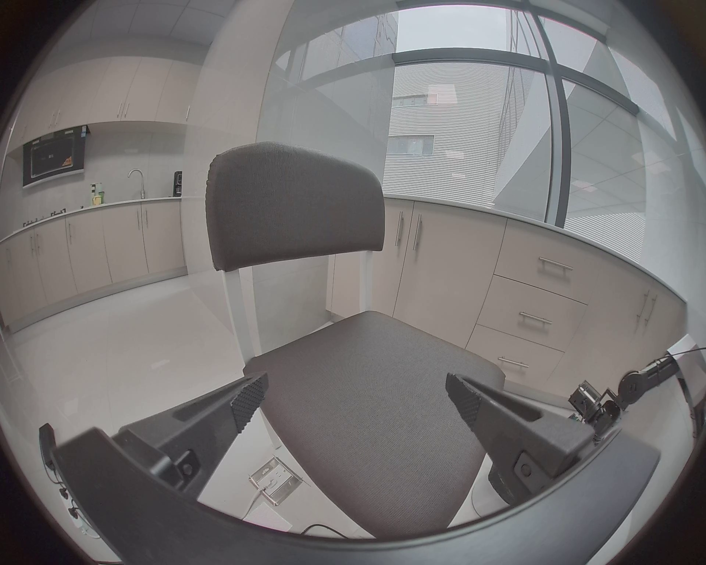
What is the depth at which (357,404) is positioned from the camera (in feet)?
0.774

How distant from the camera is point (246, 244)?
0.243m

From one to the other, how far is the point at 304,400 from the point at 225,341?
1.006 meters

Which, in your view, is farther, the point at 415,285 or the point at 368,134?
the point at 368,134

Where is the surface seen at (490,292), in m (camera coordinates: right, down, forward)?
(0.550, 0.032, 0.664)

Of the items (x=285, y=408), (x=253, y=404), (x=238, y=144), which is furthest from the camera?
(x=238, y=144)

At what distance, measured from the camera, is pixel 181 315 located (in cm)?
110.2

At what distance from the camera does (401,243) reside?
0.816m

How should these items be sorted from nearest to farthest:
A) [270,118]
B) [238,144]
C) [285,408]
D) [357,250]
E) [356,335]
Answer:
[285,408], [356,335], [357,250], [270,118], [238,144]

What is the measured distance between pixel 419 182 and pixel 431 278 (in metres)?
0.719

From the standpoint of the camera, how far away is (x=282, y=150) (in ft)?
0.814

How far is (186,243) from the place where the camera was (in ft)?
3.869

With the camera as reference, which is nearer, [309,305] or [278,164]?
[278,164]

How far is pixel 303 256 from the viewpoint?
333 mm

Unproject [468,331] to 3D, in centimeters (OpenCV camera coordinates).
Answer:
(50.6, 21.0, 74.9)

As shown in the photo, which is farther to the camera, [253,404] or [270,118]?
[270,118]

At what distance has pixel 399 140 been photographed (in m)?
1.110

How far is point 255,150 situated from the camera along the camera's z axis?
0.712ft

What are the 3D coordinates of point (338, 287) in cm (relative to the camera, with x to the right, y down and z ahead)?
(-8.4, 1.8, 106.2)

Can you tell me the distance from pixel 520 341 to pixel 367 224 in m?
0.803

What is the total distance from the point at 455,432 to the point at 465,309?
0.646 m

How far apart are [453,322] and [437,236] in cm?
38.0

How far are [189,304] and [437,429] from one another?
1796 mm
